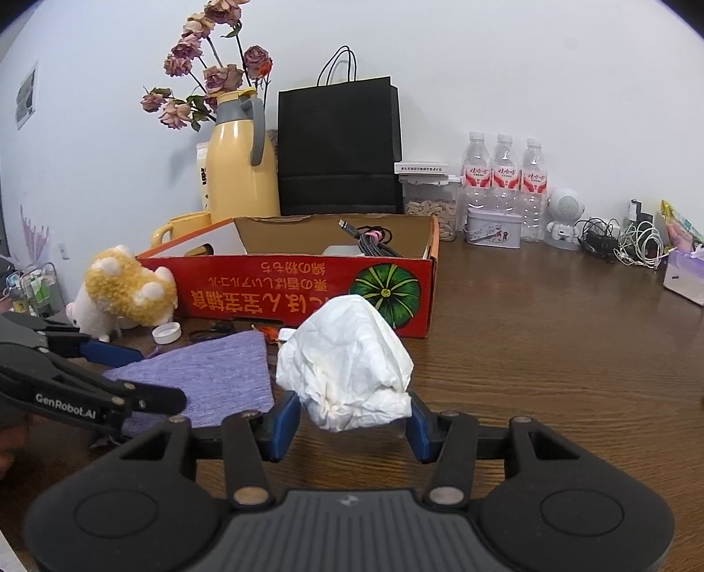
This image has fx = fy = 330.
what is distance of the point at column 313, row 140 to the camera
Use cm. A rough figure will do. The point at column 313, row 140 sits 64 cm from the camera.
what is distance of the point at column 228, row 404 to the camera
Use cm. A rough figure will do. The point at column 228, row 404 sits 19 cm from the camera.
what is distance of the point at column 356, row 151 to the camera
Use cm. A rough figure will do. The point at column 356, row 151 sits 62 cm from the camera.
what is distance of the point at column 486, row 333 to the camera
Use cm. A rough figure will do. The point at column 486, row 333 sits 28 cm from the camera.
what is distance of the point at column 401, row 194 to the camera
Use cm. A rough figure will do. The point at column 401, row 194 sits 64 cm from the camera.
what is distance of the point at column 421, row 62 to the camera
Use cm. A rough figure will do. The point at column 421, row 62 sits 61 cm from the camera.
